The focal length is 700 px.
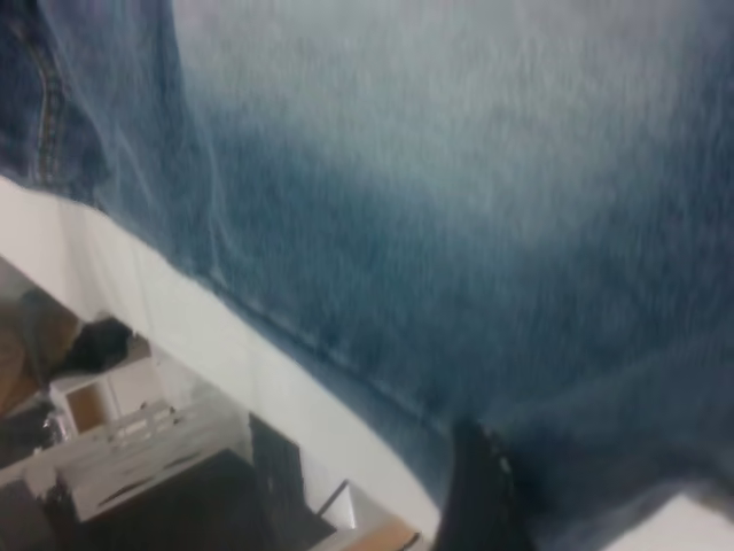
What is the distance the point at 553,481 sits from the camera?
0.101 meters

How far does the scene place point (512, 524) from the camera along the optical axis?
0.089 meters

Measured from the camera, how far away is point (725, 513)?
13.4cm
